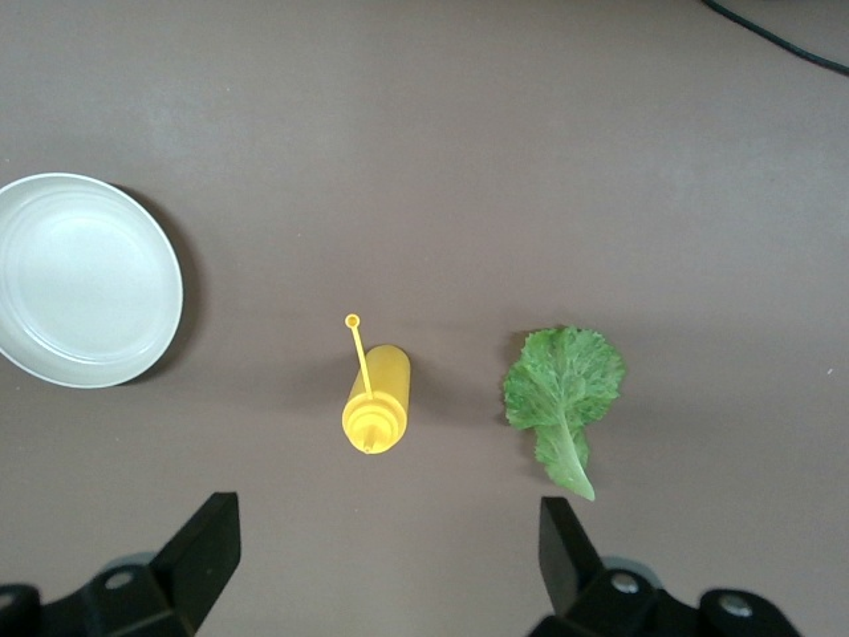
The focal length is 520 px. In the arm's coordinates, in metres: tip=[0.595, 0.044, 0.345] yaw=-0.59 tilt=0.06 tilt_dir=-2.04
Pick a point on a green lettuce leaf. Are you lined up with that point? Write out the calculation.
Green lettuce leaf: at (561, 385)
Spot straight below the gripper: (410, 320)
Offset right in the picture ≈ 0.146 m
Offset up in the picture ≈ -0.063 m
Picture right, in the arm's axes = (cos(yaw), sin(yaw)) = (cos(-0.59), sin(-0.59)) = (0.831, -0.556)
Picture up, in the arm's axes = (-sin(yaw), cos(yaw)) = (0.556, 0.831)
Move = offset right * picture right + offset up * picture up = 0.146 * (0.831, -0.556) + (-0.063) * (0.556, 0.831) = (0.086, -0.134) m
Target = tip + move = (0.595, 0.044) + (0.086, -0.134) = (0.681, -0.090) m
Distance to move = sqrt(0.086^2 + (-0.134)^2) = 0.159 m
Lined up (within 0.02 m)? 0.159 >= 0.02, so no
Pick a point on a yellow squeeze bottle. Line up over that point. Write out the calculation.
Yellow squeeze bottle: at (378, 401)
Spot straight below the gripper: (410, 320)
Offset right in the picture ≈ -0.022 m
Offset up in the picture ≈ -0.035 m
Picture right, in the arm's axes = (cos(yaw), sin(yaw)) = (cos(-0.59), sin(-0.59)) = (0.831, -0.556)
Picture up, in the arm's axes = (-sin(yaw), cos(yaw)) = (0.556, 0.831)
Move = offset right * picture right + offset up * picture up = -0.022 * (0.831, -0.556) + (-0.035) * (0.556, 0.831) = (-0.038, -0.017) m
Target = tip + move = (0.595, 0.044) + (-0.038, -0.017) = (0.557, 0.027) m
Distance to move = sqrt((-0.038)^2 + (-0.017)^2) = 0.042 m
Lined up already (within 0.02 m)? 0.042 >= 0.02, so no
